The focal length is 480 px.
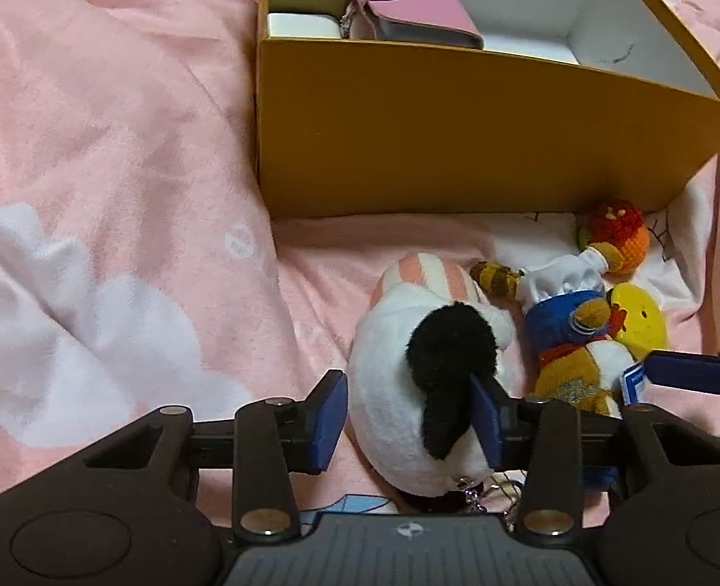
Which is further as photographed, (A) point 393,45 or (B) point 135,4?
(B) point 135,4

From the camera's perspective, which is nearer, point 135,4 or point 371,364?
point 371,364

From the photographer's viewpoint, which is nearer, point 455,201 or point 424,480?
point 424,480

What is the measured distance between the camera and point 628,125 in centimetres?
21.9

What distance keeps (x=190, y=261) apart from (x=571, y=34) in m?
0.41

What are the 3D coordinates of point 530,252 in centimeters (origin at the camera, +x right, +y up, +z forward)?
(10.0, 2.3, 27.1)

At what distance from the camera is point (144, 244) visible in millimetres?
165

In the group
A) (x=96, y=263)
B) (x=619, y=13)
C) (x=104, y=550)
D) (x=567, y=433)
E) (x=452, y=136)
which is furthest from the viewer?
(x=619, y=13)

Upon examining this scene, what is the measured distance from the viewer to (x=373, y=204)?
0.844ft

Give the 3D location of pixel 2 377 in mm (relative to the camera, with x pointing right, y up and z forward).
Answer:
(-106, -26, 112)

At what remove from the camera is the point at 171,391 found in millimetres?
158

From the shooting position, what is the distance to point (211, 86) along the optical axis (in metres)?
0.24

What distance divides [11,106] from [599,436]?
23.2cm

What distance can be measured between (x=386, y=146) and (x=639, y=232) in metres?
0.17

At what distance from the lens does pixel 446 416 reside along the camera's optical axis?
14.6 centimetres

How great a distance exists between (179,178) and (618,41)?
14.22 inches

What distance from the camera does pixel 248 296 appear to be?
0.607ft

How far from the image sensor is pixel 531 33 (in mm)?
388

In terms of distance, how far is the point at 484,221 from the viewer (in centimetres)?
27.6

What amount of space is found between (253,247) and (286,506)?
0.14m

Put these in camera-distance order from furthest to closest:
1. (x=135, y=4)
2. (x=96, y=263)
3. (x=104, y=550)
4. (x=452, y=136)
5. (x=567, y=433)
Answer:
(x=135, y=4), (x=452, y=136), (x=96, y=263), (x=567, y=433), (x=104, y=550)

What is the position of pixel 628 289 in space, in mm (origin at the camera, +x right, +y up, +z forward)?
(168, 1, 270)

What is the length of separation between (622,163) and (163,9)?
0.994ft
